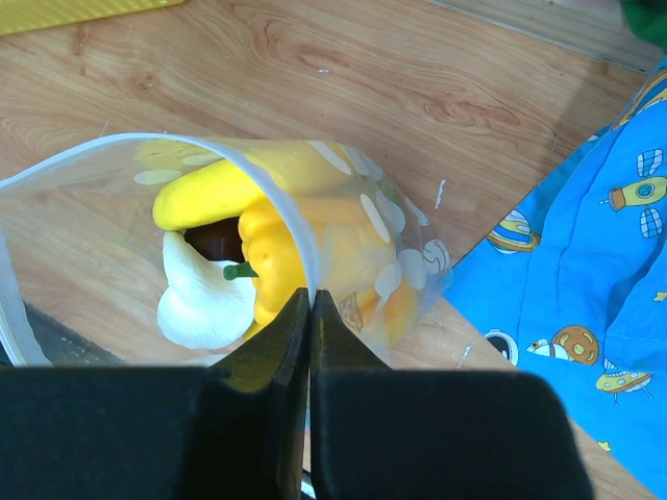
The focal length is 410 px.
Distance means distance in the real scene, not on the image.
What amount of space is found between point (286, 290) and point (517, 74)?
0.29m

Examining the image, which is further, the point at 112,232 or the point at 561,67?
the point at 112,232

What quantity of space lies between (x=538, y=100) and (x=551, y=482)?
38.1 cm

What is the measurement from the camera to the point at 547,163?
343mm

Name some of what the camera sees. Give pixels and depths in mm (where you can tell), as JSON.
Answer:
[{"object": "white zipper", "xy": [156, 136]}, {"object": "banana", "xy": [198, 193], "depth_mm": 245}, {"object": "yellow pepper", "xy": [277, 254], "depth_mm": 197}]

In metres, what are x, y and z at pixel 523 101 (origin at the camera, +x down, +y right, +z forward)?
(-0.125, 0.166, 0.344)

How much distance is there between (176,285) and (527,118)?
12.24 inches

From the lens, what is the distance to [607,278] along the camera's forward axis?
330mm

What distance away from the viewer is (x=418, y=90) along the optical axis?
360 millimetres

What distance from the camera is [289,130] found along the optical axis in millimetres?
383

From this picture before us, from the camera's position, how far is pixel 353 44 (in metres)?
0.37

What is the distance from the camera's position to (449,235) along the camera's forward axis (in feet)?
1.18

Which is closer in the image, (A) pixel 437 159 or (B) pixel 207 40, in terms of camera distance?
(A) pixel 437 159

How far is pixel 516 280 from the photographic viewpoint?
13.75 inches

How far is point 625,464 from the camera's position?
34.1cm

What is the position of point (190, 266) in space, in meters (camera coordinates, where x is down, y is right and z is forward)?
(0.012, -0.086, 0.249)

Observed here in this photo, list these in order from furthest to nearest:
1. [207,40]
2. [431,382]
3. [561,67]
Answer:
[207,40]
[561,67]
[431,382]

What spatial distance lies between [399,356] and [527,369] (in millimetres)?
111
